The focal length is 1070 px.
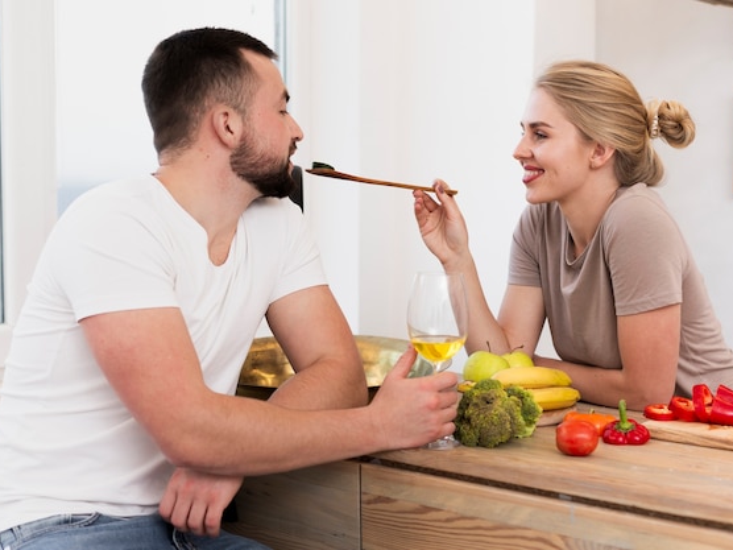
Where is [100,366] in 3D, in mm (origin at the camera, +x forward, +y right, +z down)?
(1610, -399, 137)

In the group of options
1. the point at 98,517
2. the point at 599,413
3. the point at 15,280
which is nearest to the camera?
the point at 98,517

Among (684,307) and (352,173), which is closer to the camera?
(684,307)

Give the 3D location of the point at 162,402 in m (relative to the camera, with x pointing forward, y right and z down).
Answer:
(1.58, -0.30, 0.19)

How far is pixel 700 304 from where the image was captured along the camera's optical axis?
7.35ft

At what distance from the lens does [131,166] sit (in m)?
2.70

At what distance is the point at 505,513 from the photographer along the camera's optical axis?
5.27 ft

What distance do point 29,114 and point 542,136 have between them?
1.13 metres

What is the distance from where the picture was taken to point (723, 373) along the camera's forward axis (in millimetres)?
2287

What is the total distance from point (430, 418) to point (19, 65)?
1.26 metres

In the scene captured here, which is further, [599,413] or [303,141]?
[303,141]

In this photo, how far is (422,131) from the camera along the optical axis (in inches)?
124

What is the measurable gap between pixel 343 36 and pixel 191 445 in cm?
174

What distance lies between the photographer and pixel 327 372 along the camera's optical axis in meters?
1.91

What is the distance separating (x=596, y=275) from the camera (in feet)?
7.29

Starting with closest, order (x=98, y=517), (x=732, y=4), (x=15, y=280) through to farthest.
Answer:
1. (x=98, y=517)
2. (x=15, y=280)
3. (x=732, y=4)

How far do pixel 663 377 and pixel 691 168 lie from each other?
4.28 ft

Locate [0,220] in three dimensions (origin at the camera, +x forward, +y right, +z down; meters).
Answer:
(2.37, -0.81, -0.12)

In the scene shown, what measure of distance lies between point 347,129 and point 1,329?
1.15 meters

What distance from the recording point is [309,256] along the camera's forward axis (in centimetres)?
205

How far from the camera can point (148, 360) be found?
158 cm

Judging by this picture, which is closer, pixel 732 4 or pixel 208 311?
pixel 208 311

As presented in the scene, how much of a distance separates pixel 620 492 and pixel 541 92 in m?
1.06
